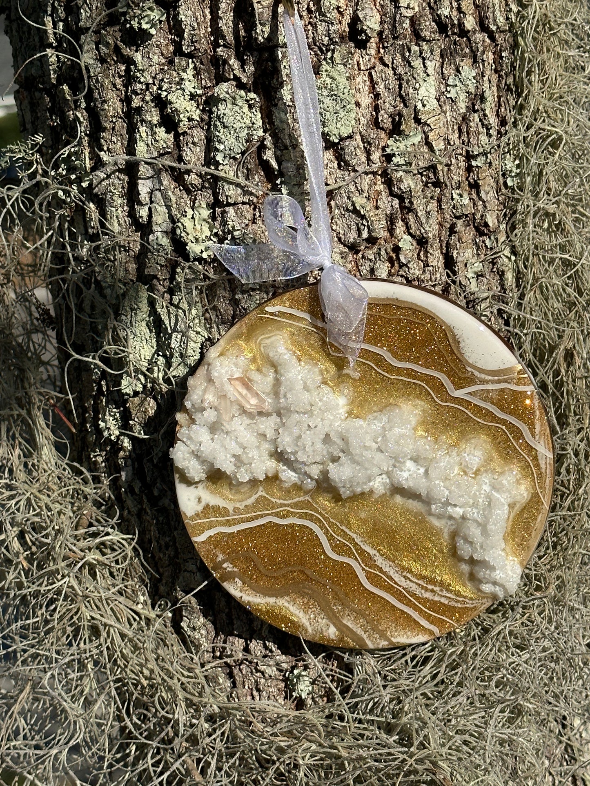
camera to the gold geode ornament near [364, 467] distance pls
26.7 centimetres
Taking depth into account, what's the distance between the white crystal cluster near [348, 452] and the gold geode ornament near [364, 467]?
0.6 centimetres
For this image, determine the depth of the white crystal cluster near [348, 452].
26.7 centimetres
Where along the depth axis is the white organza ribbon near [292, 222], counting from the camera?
26.6 centimetres
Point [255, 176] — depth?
27.1 centimetres
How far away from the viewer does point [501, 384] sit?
26.9 centimetres
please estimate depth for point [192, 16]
26.3 centimetres
